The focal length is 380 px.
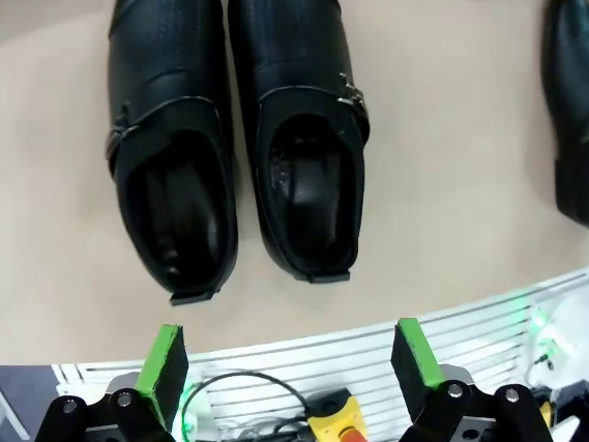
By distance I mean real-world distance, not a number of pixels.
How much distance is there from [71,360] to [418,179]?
390 millimetres

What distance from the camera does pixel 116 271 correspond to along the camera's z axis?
30.6cm

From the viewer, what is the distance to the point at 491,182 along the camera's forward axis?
34.7 cm

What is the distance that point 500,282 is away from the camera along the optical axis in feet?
1.263

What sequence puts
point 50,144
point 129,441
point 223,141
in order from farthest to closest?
point 50,144, point 223,141, point 129,441

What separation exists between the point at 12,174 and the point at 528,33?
0.525m

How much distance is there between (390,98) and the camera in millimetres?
307

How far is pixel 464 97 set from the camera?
318 millimetres

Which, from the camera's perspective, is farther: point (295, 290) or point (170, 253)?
point (295, 290)

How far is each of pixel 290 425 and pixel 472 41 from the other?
1.964ft

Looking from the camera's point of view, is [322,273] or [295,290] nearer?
[322,273]

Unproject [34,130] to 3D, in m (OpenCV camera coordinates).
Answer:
(-0.220, -0.077, 0.258)

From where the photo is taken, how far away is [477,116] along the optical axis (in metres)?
0.325

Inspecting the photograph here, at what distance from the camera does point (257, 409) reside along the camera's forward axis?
1.779ft

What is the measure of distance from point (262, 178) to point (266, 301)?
0.521 ft

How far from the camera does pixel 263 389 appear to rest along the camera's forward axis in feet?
1.760

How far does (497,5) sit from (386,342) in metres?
0.486

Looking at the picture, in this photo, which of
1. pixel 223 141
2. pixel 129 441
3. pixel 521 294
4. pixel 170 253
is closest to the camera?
pixel 129 441

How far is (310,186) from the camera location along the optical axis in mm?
224

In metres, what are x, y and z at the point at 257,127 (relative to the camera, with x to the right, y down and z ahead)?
(-0.021, -0.052, 0.204)

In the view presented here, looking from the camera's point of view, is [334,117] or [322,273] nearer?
[334,117]

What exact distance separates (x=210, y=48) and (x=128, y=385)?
7.64 inches

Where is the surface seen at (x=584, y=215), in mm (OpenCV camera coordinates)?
(319, -7, 326)
